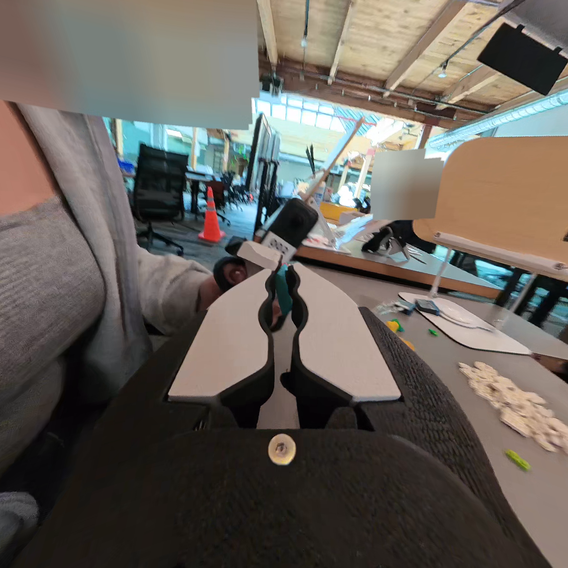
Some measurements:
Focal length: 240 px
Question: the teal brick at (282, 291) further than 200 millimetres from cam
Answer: no

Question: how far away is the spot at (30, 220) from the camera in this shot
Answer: 180 millimetres

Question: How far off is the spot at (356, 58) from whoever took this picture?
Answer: 4523 millimetres

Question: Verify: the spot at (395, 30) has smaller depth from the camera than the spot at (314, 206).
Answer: no

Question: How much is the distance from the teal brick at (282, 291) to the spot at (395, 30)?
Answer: 5502 millimetres

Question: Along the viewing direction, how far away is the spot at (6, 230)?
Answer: 162 millimetres

